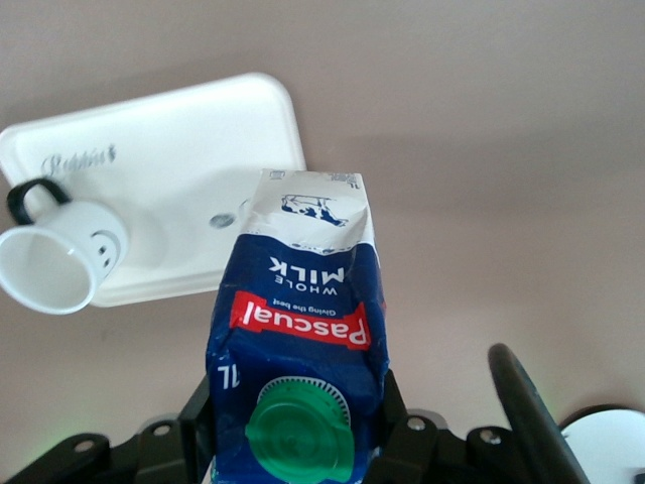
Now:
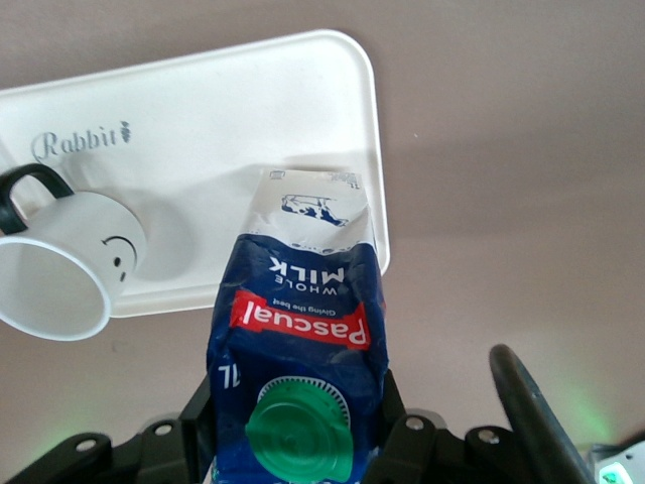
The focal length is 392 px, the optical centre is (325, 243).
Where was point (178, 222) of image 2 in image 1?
[154, 223]
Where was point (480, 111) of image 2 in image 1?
[380, 130]
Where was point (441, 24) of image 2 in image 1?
[342, 68]
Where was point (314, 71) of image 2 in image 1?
[251, 104]
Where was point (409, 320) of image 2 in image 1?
hidden
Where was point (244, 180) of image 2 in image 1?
[204, 188]
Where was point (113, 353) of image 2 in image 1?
[102, 341]
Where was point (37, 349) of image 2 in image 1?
[39, 338]
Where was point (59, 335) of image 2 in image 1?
[57, 309]
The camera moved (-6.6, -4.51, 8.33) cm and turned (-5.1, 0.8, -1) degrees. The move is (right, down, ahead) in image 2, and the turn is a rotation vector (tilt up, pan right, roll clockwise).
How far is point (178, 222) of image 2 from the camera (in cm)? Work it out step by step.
In image 1: (154, 223)
Lens distortion: small
Corrected for the turn = (154, 223) rotated by (5.1, -0.8, 1) degrees = (147, 184)
Parallax in y = 184 - 222 = -38 px
Pixels from centre = 184 - 243 = -59 px
Depth = (focal length * move down - pixels from centre * move ahead) / parallax = (392 * (-4.51) - (-59) * 8.33) / (-38) = (-1767.92 - (-491.47)) / (-38) = -1276.45 / (-38) = 33.6 cm
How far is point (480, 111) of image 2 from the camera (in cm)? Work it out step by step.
In image 1: (380, 130)
Lens distortion: small
Corrected for the turn = (380, 130) rotated by (5.1, -0.8, 1) degrees = (378, 92)
Parallax in x = 378 - 480 = -102 px
Pixels from centre = 378 - 325 = 53 px
Depth = (focal length * move right - pixels from centre * move ahead) / parallax = (392 * (-6.6) - 53 * 8.33) / (-102) = (-2587.2 - 441.49) / (-102) = -3028.69 / (-102) = 29.7 cm
